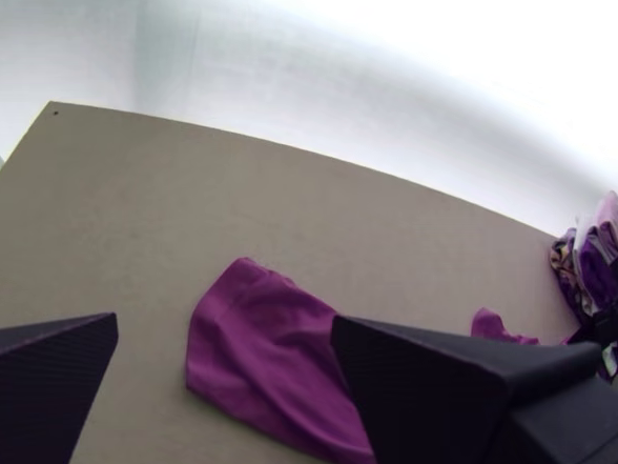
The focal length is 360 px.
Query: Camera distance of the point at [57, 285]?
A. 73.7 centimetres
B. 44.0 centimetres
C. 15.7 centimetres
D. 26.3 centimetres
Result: D.
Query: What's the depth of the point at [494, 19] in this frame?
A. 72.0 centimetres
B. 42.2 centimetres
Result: B.
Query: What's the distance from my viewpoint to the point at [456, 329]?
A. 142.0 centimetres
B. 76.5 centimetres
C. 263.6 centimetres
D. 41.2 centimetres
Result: D.
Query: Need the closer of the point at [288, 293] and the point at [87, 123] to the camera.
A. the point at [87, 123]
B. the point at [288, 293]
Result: B.
